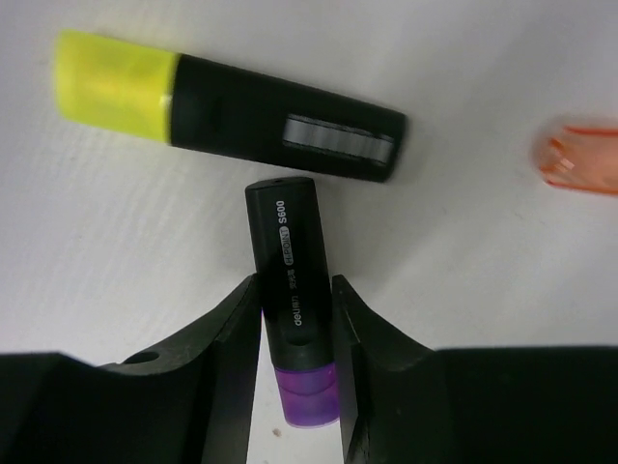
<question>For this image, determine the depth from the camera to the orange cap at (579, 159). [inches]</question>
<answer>About 5.0 in.</answer>
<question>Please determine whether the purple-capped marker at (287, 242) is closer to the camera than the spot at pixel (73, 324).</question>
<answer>yes</answer>
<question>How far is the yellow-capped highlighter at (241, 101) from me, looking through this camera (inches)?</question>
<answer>It's roughly 4.5 in from the lens.</answer>
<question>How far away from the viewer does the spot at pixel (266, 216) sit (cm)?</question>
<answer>About 12.8 cm from the camera.</answer>
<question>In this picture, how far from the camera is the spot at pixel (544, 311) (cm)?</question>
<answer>About 16.5 cm.</answer>
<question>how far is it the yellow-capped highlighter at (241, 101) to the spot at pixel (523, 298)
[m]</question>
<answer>Approximately 0.138 m.</answer>
